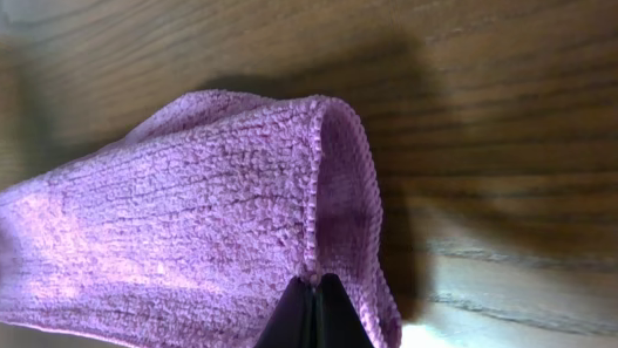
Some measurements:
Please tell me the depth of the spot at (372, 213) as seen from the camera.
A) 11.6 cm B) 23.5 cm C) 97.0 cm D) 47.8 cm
A
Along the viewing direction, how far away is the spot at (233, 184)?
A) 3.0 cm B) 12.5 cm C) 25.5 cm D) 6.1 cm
B
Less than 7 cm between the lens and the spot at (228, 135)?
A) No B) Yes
A
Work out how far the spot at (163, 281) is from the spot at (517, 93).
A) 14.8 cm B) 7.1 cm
A
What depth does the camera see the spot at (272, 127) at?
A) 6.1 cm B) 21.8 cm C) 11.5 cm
C
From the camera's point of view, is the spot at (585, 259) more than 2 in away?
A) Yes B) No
A
